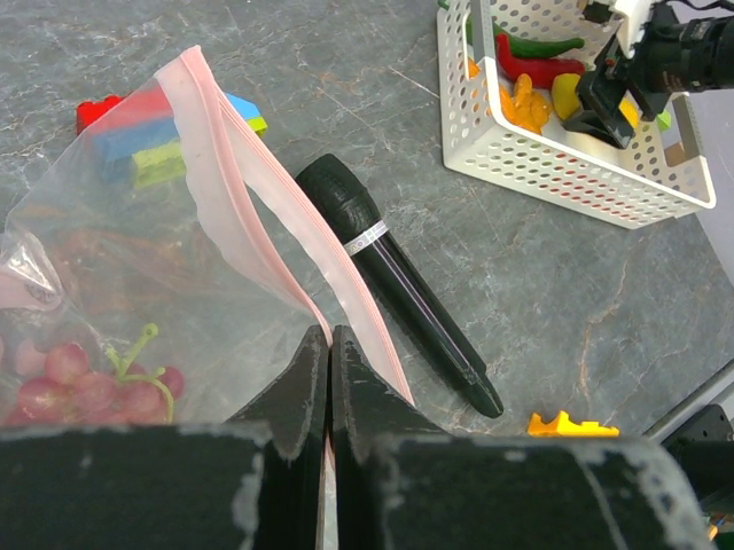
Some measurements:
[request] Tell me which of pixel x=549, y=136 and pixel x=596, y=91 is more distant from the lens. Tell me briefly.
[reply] Pixel x=549, y=136 is further.
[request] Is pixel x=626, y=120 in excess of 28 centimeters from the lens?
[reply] Yep.
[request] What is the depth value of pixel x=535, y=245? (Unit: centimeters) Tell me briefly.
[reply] I'd say 49.1 centimeters.
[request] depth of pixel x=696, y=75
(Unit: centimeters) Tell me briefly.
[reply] 42.6 centimeters, roughly.
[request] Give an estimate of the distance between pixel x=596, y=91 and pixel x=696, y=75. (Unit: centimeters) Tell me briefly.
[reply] It comes to 7.4 centimeters.
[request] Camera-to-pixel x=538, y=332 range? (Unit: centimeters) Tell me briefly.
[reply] Approximately 45.7 centimeters.
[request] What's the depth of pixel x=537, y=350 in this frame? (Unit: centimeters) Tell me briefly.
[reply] Maybe 44.9 centimeters.
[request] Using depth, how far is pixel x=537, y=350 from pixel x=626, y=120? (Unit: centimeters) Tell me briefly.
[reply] About 24.7 centimeters apart.
